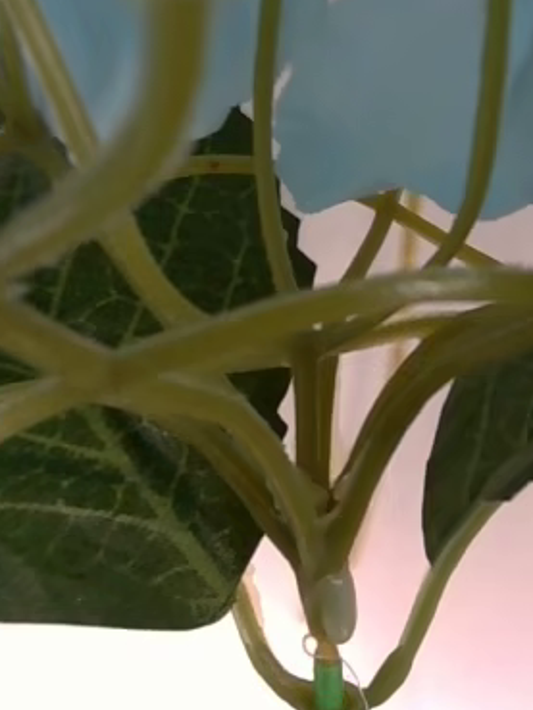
Question: how far away is the surface at (x=324, y=245) from the camera in this shot
I need it in millimetres. Return JSON.
Answer: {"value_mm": 180}

Question: how far away is the surface at (x=39, y=678) from the camera in this shot
I need it in millimetres. Return JSON.
Answer: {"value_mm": 220}

Question: how far away is the surface at (x=39, y=655) from the camera in this shot
I need it in millimetres. Return JSON.
Answer: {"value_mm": 216}

